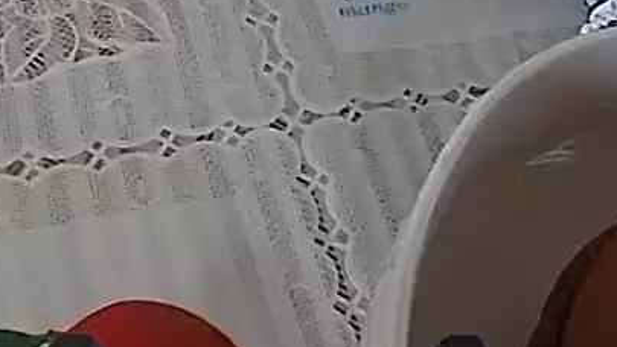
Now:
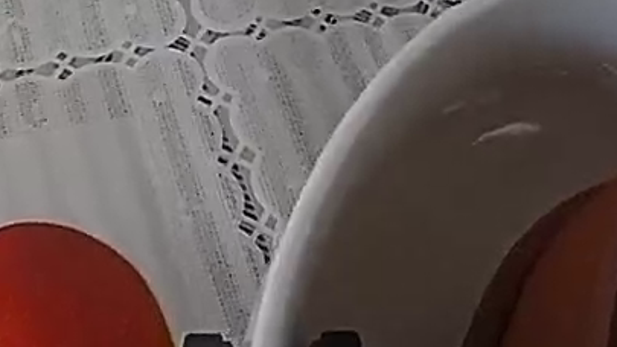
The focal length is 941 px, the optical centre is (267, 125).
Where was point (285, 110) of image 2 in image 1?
[379, 193]
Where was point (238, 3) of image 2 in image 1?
[334, 83]
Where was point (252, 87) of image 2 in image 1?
[347, 169]
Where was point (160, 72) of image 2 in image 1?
[260, 152]
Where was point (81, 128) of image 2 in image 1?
[185, 207]
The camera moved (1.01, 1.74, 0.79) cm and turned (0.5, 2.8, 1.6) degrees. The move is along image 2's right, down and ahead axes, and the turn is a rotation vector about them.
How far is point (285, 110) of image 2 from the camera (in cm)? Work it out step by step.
In image 1: (379, 193)
Lens distortion: small
With the camera's turn undone = (379, 193) rotated by (-0.5, -2.8, -1.6) degrees = (335, 198)
Disparity in y = 198 − 110 = 88 px
Pixels from centre = 198 − 125 = 73 px
Depth = (focal length × move down − pixels from centre × move ahead) ÷ disparity = (941 × 1.74 − 73 × 0.79) ÷ 88 = (1637.34 − 57.67) ÷ 88 = 1579.67 ÷ 88 = 18.0 cm
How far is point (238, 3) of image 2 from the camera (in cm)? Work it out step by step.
In image 1: (334, 83)
Lens distortion: small
With the camera's turn undone = (334, 83) rotated by (-0.5, -2.8, -1.6) degrees = (287, 90)
Disparity in y = 90 − 3 = 87 px
Pixels from centre = 90 − 125 = -35 px
Depth = (focal length × move down − pixels from centre × move ahead) ÷ disparity = (941 × 1.74 − (-35) × 0.79) ÷ 87 = (1637.34 − (-27.65)) ÷ 87 = 1664.99 ÷ 87 = 19.1 cm
